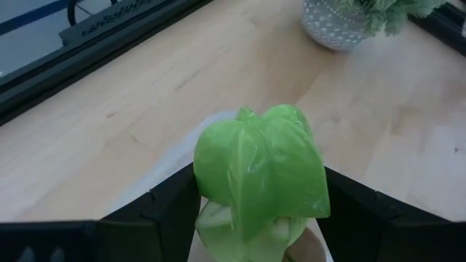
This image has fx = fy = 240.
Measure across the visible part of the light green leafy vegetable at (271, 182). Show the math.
Physical size ≈ 4.7 cm
Edge pixels: (197, 185), (326, 181)
Size in the image = √((326 - 197)² + (185 - 181)²) = 129 px
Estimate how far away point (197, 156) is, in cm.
9.1
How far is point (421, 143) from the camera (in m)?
0.257
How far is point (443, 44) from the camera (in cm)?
35.1
